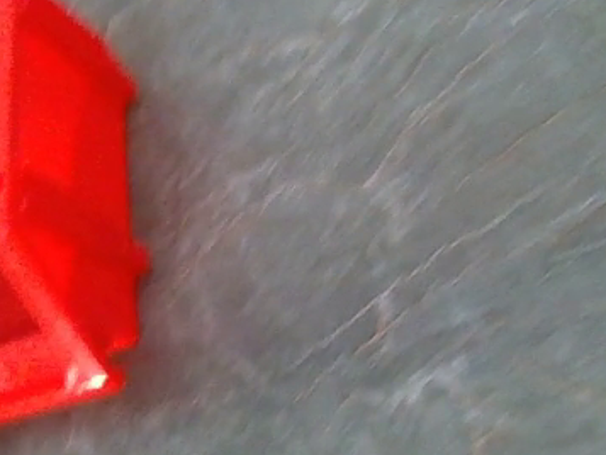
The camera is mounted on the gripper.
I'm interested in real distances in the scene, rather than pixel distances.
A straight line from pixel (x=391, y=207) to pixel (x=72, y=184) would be 4.7 in long.
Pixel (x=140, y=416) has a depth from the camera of 9.6 in.
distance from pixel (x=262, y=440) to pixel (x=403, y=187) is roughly 3.9 in
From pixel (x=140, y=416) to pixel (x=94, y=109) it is 5.2 in.
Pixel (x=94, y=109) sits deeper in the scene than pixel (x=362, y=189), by 1.8 in.
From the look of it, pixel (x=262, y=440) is 8.6 in from the camera.
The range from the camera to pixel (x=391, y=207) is 9.1 in.
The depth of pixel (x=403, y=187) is 9.1 in.
